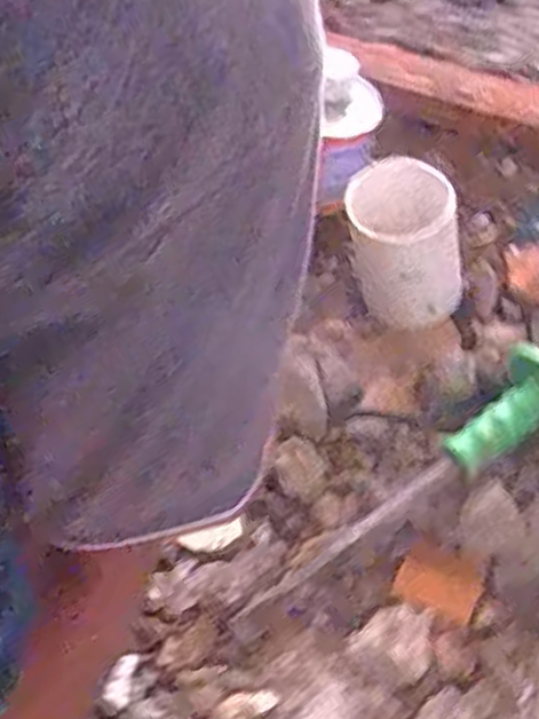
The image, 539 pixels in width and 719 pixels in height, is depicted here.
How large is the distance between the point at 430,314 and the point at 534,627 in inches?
9.82

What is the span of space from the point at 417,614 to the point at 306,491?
117 millimetres

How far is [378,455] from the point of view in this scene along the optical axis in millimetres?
634

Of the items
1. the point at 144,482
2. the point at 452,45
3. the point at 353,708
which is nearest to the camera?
the point at 144,482

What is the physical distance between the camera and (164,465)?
308 millimetres

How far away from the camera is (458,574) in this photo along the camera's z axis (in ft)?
1.897

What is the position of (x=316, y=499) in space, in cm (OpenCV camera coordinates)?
(3.4, 10.1, 62.2)

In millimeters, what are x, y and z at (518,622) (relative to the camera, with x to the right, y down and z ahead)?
(164, 173, 557)

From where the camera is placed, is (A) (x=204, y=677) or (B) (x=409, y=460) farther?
(B) (x=409, y=460)

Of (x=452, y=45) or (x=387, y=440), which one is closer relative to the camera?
(x=387, y=440)

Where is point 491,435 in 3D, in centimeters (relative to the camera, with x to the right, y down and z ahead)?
(15.4, 5.3, 59.1)

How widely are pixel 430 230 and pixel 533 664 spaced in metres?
0.316

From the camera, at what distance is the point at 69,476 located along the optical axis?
30.6cm

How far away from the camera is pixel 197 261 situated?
23.6 centimetres

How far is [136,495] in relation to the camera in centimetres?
31.8

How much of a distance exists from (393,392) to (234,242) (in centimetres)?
43.5

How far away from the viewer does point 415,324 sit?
2.228ft

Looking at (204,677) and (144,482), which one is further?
(204,677)

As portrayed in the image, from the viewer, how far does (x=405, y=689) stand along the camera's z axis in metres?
0.536

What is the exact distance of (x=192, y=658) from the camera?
22.55 inches

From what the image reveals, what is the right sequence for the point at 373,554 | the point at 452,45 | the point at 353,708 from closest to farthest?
the point at 353,708 < the point at 373,554 < the point at 452,45

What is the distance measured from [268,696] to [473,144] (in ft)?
1.725

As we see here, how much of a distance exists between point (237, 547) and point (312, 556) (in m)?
0.053
